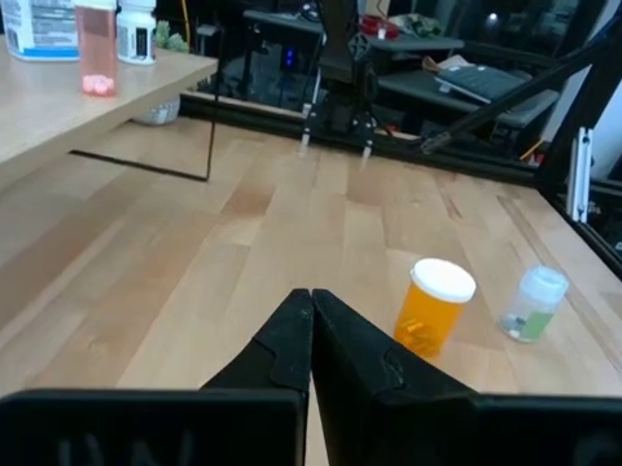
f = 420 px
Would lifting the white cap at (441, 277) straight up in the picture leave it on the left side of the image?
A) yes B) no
B
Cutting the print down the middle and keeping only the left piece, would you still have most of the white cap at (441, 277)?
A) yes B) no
B
